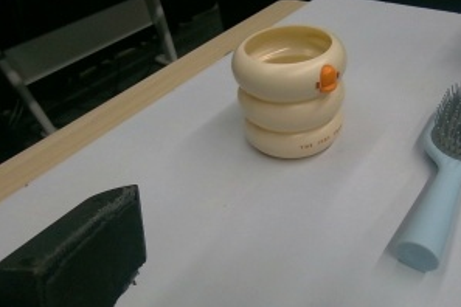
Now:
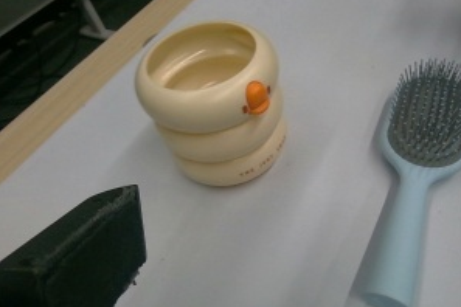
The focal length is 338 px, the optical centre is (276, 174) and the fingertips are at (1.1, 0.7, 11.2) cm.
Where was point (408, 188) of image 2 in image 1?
[445, 177]
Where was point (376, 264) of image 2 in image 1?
[411, 223]
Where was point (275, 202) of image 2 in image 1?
[326, 176]
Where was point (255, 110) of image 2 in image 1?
[325, 88]
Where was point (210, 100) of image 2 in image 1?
[291, 73]
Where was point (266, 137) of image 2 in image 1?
[327, 119]
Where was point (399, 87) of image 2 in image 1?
[445, 98]
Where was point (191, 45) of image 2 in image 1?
[277, 43]
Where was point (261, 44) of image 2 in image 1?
[336, 42]
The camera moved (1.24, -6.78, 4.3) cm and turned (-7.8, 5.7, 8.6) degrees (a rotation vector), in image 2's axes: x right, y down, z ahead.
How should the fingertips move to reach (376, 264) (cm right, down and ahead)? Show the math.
Match in image 1: (411, 223)
Lens distortion: small
With the camera's turn undone = (411, 223) rotated by (7.8, -5.7, -8.6) degrees = (375, 159)
Parallax in y = 159 - 264 = -105 px
Pixels from centre = 159 - 174 = -15 px
Depth = (focal length * move down - pixels from centre * move ahead) / parallax = (338 * (-6.78) - (-15) * 4.3) / (-105) = (-2291.64 - (-64.5)) / (-105) = -2227.14 / (-105) = 21.2 cm
Right of the camera = (x - centre x) * depth / focal length = (376 - 276) * 21.2 / 338 = 6.3 cm
Down from the camera = (y - centre y) * depth / focal length = (264 - 174) * 21.2 / 338 = 5.6 cm
Offset = (right, down, depth) - fingertips = (6.3, 5.6, 21.2) - (1.1, 0.7, 11.2) = (5.2, 4.9, 10.0) cm
Between the fingers? no
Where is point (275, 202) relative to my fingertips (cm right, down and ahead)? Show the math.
Match in image 1: (326, 176)
Lens distortion: small
With the camera's turn undone = (326, 176) rotated by (7.8, -5.7, -8.6) degrees = (289, 125)
Parallax in y = 125 - 202 = -77 px
Pixels from centre = 125 - 174 = -49 px
Depth = (focal length * move down - pixels from centre * move ahead) / parallax = (338 * (-6.78) - (-49) * 4.3) / (-77) = (-2291.64 - (-210.7)) / (-77) = -2080.94 / (-77) = 27.0 cm
Right of the camera = (x - centre x) * depth / focal length = (275 - 276) * 27.0 / 338 = -0.1 cm
Down from the camera = (y - centre y) * depth / focal length = (202 - 174) * 27.0 / 338 = 2.2 cm
Offset = (right, down, depth) - fingertips = (-0.1, 2.2, 27.0) - (1.1, 0.7, 11.2) = (-1.2, 1.5, 15.8) cm
Between the fingers? no
